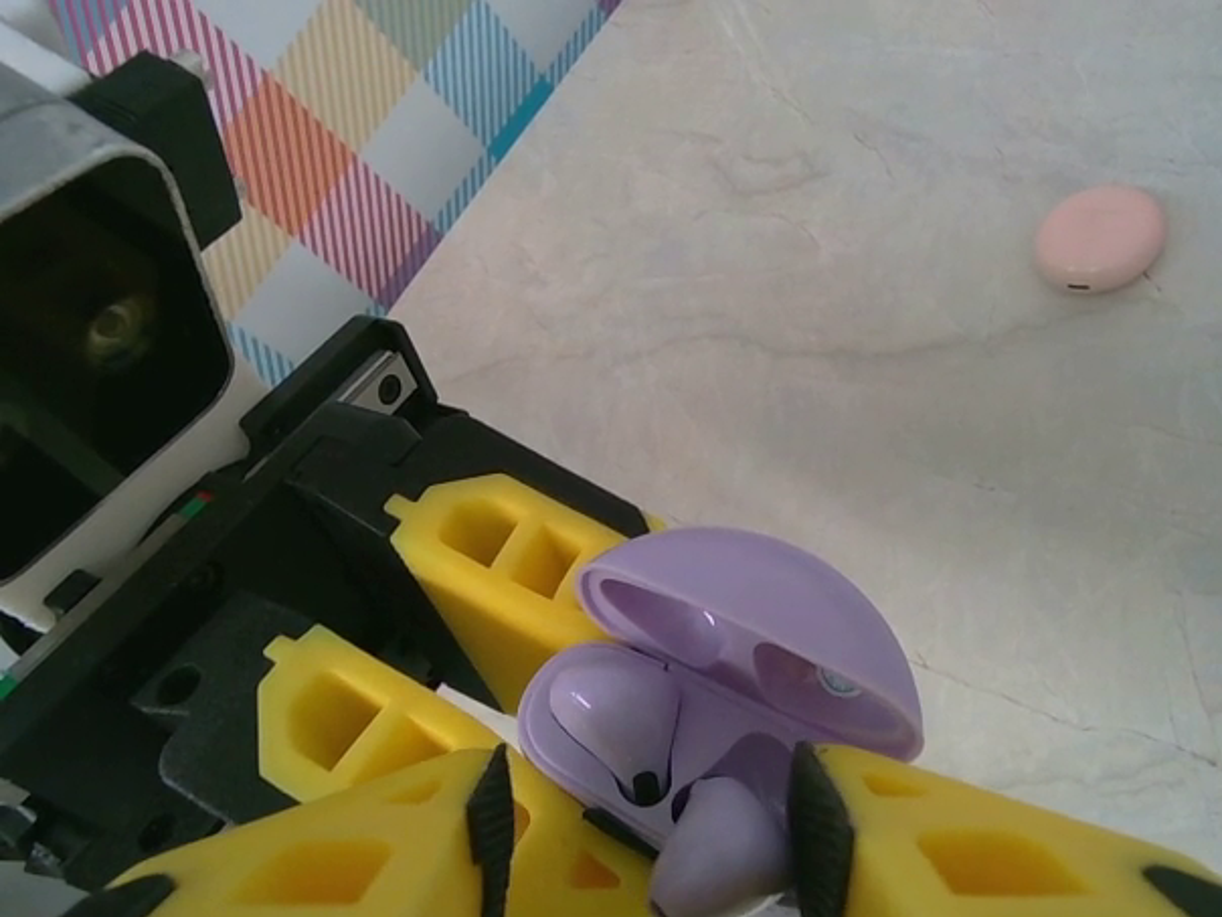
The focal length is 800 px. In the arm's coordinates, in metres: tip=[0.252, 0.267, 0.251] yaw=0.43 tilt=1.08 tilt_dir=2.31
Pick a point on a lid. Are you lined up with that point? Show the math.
Lid: pixel (735, 606)
Where the gripper would land if lowered vertically: (662, 792)
Gap right in the picture ≈ 0.014 m
Gap up in the picture ≈ 0.019 m
Picture right, in the arm's axes = (cos(yaw), sin(yaw)) = (cos(0.43), sin(0.43)) = (0.909, 0.417)
Picture up, in the arm's axes = (-sin(yaw), cos(yaw)) = (-0.417, 0.909)
Move = gap right × picture right + gap up × picture up = 0.014 × (0.909, 0.417) + 0.019 × (-0.417, 0.909) = (0.005, 0.023) m
Target = tip + move = (0.252, 0.267) + (0.005, 0.023) = (0.257, 0.290) m
Distance to move = √(0.005² + 0.023²) = 0.024 m
Lined up (within 0.02 m)? 0.024 ≥ 0.02, so no
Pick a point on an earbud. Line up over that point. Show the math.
Earbud: pixel (614, 707)
Where the gripper would land if lowered vertically: (662, 792)
Gap right in the picture ≈ -0.003 m
Gap up in the picture ≈ 0.009 m
Picture right, in the arm's axes = (cos(yaw), sin(yaw)) = (cos(0.43), sin(0.43)) = (0.909, 0.417)
Picture up, in the arm's axes = (-sin(yaw), cos(yaw)) = (-0.417, 0.909)
Move = gap right × picture right + gap up × picture up = -0.003 × (0.909, 0.417) + 0.009 × (-0.417, 0.909) = (-0.006, 0.007) m
Target = tip + move = (0.252, 0.267) + (-0.006, 0.007) = (0.246, 0.274) m
Distance to move = √((-0.006)² + 0.007²) = 0.009 m
Lined up before the move (within 0.02 m)? 0.009 < 0.02, so yes
